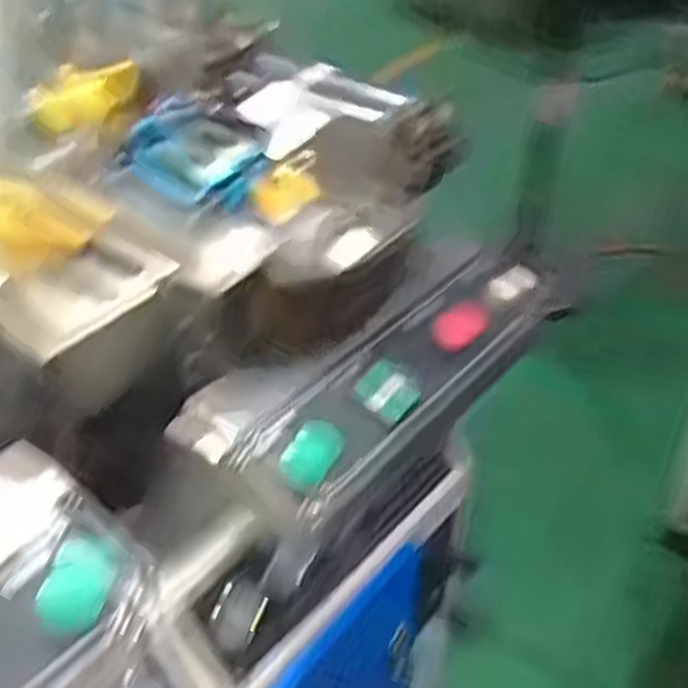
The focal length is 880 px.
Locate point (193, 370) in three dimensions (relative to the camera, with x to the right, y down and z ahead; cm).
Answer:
(-14.1, 2.6, 82.3)

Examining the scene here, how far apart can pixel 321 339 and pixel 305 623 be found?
1.102 feet

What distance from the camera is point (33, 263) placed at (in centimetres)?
80.9

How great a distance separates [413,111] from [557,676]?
1225 mm

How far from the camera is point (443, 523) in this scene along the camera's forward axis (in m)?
1.149

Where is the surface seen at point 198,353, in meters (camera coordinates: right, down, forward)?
(-0.133, 0.009, 0.806)

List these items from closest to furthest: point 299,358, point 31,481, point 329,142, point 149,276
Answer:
point 31,481 → point 149,276 → point 299,358 → point 329,142

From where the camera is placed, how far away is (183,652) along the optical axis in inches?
32.29

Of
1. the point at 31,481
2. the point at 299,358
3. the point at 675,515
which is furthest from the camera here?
the point at 675,515

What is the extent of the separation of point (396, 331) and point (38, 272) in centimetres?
35.8

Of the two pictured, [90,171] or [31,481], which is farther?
[90,171]

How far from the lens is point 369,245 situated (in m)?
0.852

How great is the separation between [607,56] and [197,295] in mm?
2317

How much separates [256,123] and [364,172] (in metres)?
0.156

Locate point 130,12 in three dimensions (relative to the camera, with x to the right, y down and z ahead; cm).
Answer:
(-21.0, -32.5, 88.8)

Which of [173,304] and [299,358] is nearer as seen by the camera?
[173,304]

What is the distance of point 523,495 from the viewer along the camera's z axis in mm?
1964

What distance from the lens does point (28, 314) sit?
0.726 meters

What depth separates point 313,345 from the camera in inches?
33.06

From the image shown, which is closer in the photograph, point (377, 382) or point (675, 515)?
point (377, 382)

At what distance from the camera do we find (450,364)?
941 millimetres

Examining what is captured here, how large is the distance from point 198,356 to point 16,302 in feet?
0.546

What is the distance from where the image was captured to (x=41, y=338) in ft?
2.413
